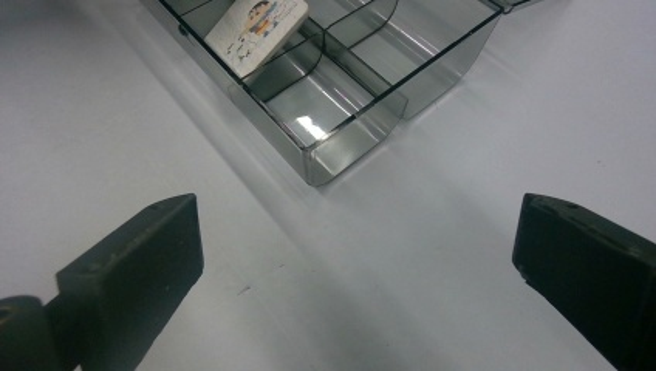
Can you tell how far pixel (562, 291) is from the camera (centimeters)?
Its depth is about 7.7 cm.
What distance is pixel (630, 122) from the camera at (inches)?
Its depth is about 7.3 in.
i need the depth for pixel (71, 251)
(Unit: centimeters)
Pixel (71, 251) sits about 15.4 cm away.
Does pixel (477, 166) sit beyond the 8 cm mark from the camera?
yep
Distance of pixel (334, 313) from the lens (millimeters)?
I'd say 143 mm.
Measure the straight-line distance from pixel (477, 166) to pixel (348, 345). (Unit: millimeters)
I get 108 mm.
